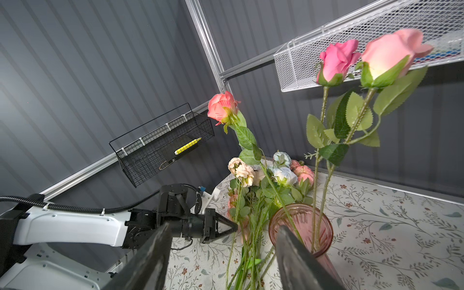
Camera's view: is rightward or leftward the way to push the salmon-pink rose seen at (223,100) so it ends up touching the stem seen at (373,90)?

rightward

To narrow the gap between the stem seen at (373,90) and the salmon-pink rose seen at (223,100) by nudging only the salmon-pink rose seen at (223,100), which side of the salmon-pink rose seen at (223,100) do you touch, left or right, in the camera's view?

left

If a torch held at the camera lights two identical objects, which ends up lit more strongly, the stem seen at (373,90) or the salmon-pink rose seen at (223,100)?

the stem

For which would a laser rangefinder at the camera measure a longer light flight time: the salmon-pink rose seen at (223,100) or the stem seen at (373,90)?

the salmon-pink rose

